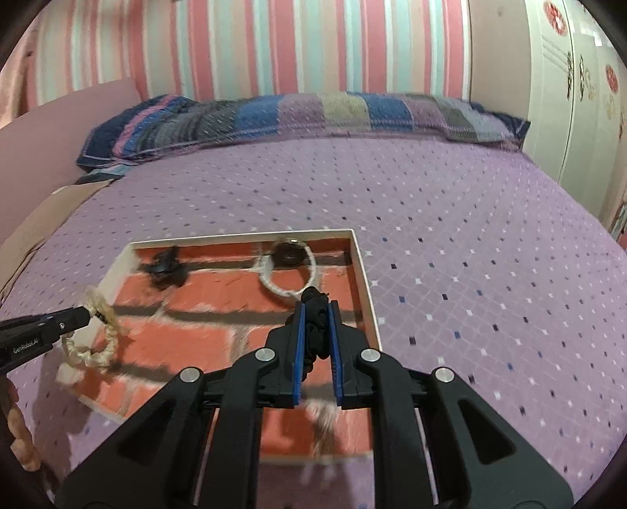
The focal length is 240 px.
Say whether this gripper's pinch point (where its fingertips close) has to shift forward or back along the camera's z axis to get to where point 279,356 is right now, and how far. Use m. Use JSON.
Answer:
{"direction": "back", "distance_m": 0.055}

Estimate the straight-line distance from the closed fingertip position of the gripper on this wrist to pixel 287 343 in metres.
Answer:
0.049

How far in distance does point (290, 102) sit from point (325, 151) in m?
0.334

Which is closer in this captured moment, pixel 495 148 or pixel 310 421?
pixel 310 421

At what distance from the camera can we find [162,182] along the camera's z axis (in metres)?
0.581

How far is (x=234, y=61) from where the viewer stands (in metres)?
1.093

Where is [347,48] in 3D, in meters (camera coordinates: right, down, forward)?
(0.201, -1.167, 1.040)

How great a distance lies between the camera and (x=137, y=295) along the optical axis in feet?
0.843

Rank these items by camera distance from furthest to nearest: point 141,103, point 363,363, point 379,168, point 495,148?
1. point 141,103
2. point 495,148
3. point 379,168
4. point 363,363

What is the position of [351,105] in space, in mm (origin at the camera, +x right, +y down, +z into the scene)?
(142, -527, 769)

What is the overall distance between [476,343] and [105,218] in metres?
0.763

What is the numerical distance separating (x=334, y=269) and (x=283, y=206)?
0.559 feet

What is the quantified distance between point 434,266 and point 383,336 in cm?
12.4

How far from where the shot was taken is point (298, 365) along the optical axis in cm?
7.1

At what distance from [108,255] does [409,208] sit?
21.76 inches

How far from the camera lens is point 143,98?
1167mm

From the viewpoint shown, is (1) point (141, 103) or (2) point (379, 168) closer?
(2) point (379, 168)

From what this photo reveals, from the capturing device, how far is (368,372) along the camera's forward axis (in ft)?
0.223

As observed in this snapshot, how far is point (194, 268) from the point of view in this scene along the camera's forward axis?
0.966 feet

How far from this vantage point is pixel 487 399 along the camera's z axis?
14.3 cm

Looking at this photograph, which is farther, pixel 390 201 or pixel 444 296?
pixel 390 201

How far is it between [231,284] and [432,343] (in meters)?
0.229

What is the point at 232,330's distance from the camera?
8.79 inches

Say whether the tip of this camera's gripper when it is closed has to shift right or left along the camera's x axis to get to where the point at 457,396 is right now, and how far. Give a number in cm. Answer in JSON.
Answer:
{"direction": "right", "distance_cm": 3.9}

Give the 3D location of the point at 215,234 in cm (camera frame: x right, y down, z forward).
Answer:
(-15.0, -2.3, 35.2)

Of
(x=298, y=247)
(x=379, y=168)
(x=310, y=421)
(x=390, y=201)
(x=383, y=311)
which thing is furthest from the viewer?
(x=379, y=168)

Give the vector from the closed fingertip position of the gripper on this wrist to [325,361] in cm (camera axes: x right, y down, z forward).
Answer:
(1.0, 6.1, 6.7)
